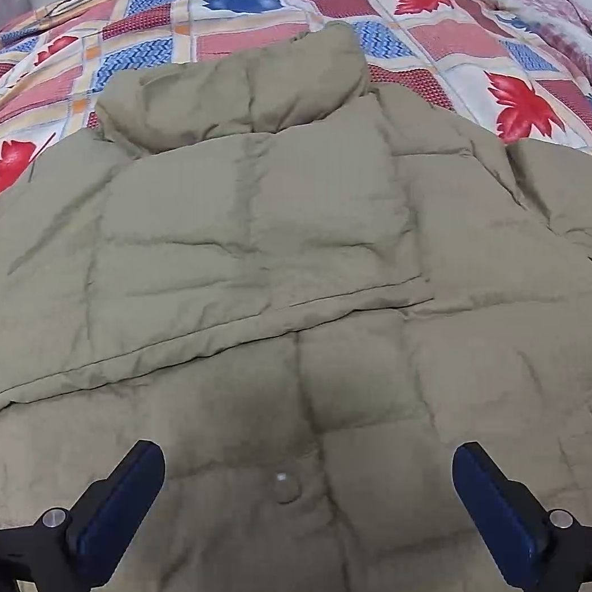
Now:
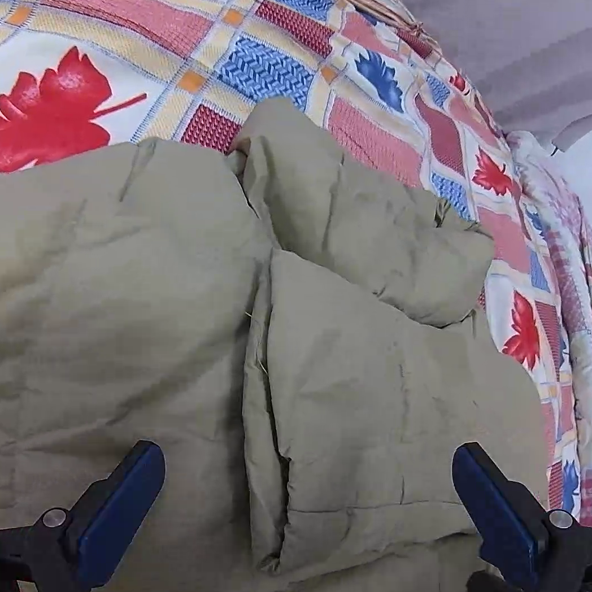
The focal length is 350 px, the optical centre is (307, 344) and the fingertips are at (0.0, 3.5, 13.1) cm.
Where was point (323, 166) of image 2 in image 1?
[128, 88]
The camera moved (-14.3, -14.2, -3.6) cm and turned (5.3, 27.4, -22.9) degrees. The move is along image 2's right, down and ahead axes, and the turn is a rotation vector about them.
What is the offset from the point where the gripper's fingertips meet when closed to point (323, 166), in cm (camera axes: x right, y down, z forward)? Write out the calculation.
In image 1: (128, 88)
Lens distortion: too large to triangulate
Depth by eye ≈ 18.8 cm
Right of the camera ≈ 1.0 cm
Down from the camera ≈ -10.5 cm
From the fingertips = (right, down, depth) − fingertips = (1.0, -10.5, 18.8) − (0.0, 3.5, 13.1) = (1.0, -14.0, 5.7) cm
If I closed now, would that point be between the fingertips? no
